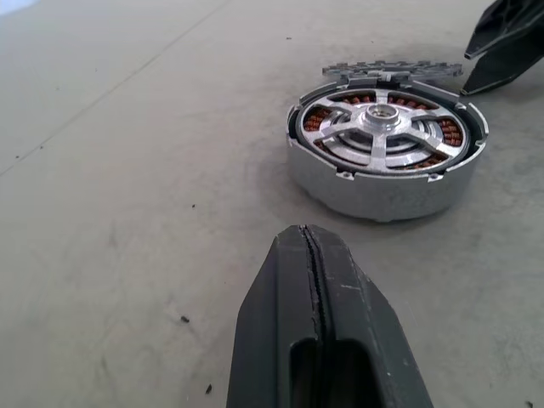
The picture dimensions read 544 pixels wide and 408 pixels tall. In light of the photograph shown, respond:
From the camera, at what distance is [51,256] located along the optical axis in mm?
155

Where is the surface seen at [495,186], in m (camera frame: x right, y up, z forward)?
(0.114, 0.010, 0.167)

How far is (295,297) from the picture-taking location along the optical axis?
0.063m

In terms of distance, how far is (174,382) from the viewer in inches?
4.12

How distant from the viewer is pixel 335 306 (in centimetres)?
6.0

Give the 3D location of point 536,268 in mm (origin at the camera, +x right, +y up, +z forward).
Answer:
(106, -25, 131)

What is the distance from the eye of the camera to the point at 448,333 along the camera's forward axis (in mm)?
114

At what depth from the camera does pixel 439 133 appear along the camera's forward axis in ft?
0.534

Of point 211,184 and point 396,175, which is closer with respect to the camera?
point 396,175

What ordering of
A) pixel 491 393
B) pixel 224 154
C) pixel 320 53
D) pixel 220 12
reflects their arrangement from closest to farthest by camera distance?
pixel 491 393
pixel 224 154
pixel 320 53
pixel 220 12

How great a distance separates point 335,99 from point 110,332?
0.542 ft

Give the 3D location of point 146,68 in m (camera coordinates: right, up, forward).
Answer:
(-0.120, 0.130, 0.310)

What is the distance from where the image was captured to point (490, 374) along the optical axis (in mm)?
104

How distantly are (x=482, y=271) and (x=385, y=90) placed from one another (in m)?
0.116

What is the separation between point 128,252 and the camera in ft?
0.503

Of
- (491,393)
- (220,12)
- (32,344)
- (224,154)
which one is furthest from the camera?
(220,12)

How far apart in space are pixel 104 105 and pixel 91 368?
0.217 metres

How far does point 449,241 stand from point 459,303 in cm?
3.0

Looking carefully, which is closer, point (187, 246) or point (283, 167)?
point (187, 246)

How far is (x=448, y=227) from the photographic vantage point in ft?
0.485

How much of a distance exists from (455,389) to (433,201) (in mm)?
75

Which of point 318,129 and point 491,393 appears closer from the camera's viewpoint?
point 491,393
